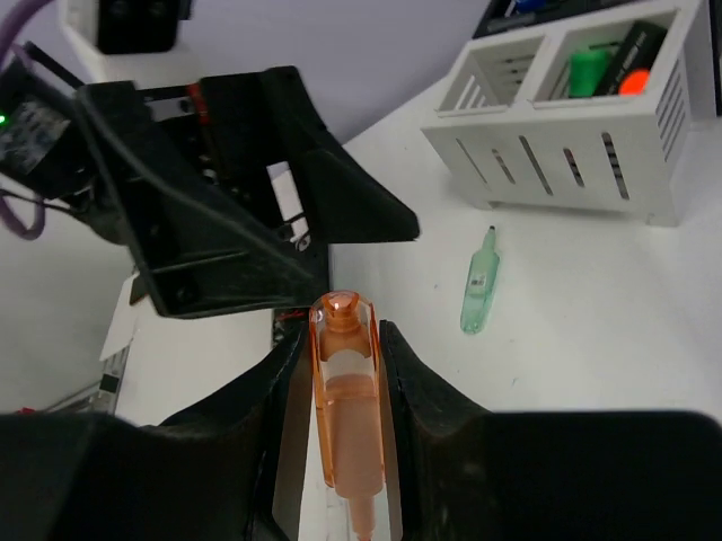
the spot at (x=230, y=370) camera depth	61 cm
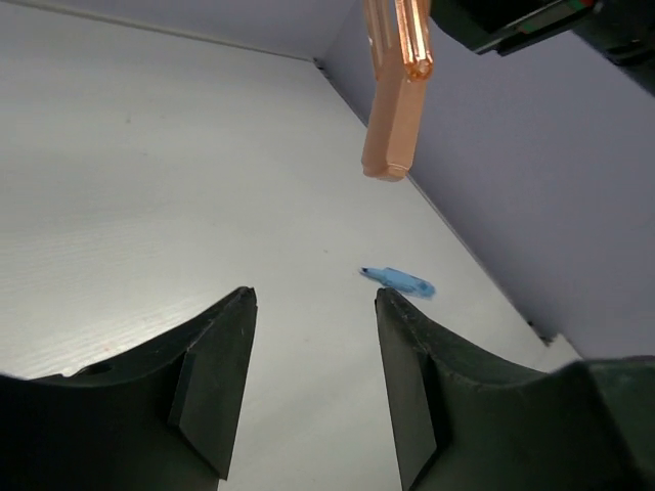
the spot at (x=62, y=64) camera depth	44 cm
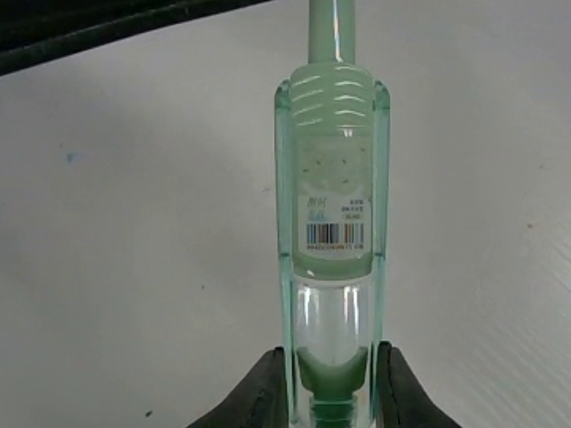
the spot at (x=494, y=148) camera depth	28 cm
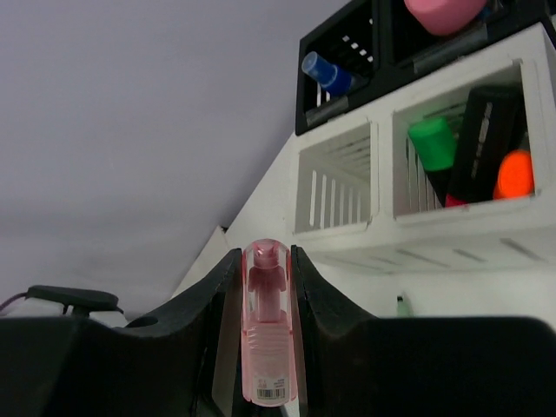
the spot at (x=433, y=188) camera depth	25 cm
